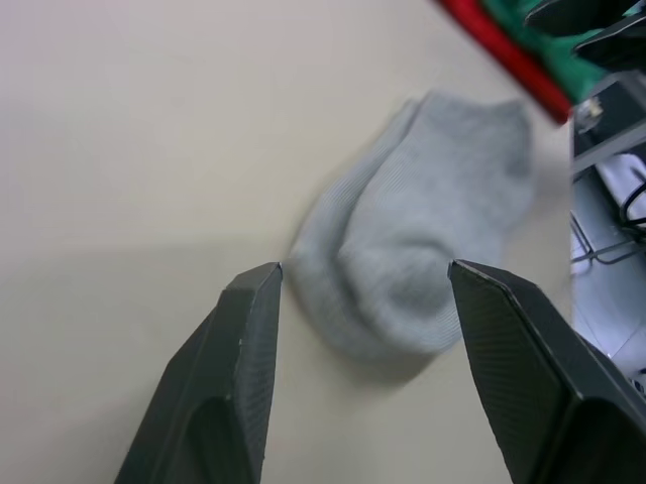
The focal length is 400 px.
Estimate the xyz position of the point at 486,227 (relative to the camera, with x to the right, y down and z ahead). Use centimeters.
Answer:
(8.5, -0.7, 20.5)

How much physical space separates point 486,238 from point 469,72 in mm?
149

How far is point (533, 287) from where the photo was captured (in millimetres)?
76

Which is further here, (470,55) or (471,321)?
(470,55)

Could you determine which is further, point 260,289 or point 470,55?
point 470,55

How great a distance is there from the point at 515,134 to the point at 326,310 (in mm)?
211

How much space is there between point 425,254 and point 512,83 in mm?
235

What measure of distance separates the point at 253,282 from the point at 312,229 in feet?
0.23

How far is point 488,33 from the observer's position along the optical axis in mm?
331

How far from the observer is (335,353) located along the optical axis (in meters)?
0.13

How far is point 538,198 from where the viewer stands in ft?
0.83

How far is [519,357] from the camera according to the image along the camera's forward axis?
2.59 inches

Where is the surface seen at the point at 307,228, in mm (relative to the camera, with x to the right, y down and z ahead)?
(-5, -5, 146)

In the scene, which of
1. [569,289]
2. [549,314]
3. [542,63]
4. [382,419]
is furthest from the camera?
[542,63]

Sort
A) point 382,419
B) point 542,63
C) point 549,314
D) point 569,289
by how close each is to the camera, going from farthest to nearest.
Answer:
point 542,63, point 569,289, point 382,419, point 549,314

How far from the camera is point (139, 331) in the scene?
109mm

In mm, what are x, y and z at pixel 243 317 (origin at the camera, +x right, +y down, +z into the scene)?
(-14, 13, 69)

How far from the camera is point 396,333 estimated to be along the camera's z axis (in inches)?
5.68

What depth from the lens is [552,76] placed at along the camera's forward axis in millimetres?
358

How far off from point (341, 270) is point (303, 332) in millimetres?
27

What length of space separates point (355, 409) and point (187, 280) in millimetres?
67

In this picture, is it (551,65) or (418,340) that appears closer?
(418,340)

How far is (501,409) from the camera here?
0.07 m
